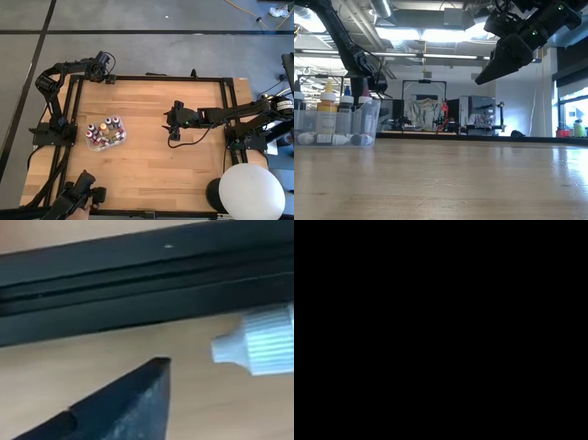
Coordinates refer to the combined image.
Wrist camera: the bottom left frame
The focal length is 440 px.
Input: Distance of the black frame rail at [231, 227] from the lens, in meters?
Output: About 0.095 meters
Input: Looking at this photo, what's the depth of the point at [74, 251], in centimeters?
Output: About 10.2 centimeters
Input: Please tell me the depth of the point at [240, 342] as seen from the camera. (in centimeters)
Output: About 10.3 centimeters
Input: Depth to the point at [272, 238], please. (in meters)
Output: About 0.094 meters
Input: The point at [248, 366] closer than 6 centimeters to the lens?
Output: No
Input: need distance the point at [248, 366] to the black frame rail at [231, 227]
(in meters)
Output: About 0.033 meters
